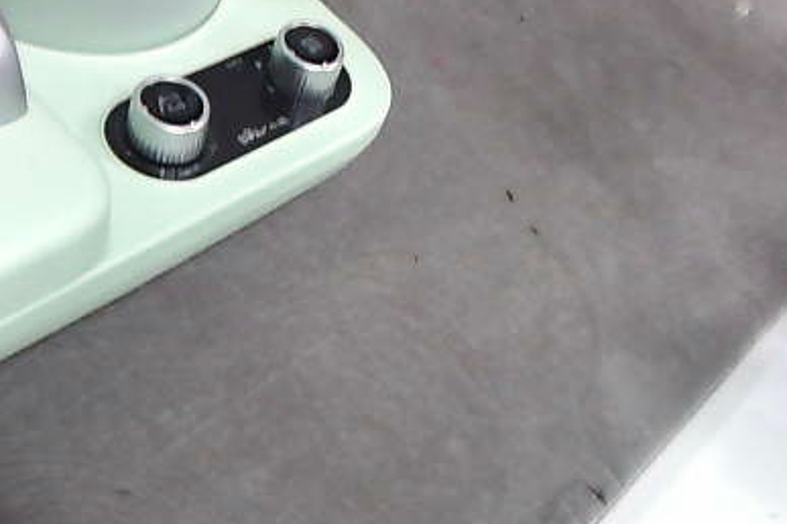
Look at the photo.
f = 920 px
From this photo, how wide is the knob at (167, 112)? about 1.2 in
